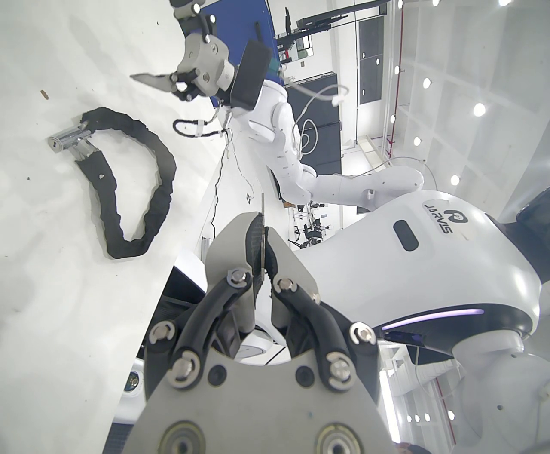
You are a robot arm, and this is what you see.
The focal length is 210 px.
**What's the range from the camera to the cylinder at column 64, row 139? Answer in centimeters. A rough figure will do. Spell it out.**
Twenty-one centimetres

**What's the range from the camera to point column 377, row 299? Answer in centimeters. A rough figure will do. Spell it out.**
Thirty-four centimetres

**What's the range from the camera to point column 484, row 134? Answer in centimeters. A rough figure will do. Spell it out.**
Three hundred nine centimetres

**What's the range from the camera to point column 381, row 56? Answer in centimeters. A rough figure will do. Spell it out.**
Four hundred sixty-two centimetres

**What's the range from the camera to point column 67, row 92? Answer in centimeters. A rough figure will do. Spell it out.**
Twenty-three centimetres

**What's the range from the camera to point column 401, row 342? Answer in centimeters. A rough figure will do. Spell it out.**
Thirty-six centimetres

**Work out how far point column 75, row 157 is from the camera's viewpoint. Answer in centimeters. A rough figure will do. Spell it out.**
Twenty-four centimetres

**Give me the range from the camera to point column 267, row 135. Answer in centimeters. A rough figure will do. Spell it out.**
Thirty-nine centimetres

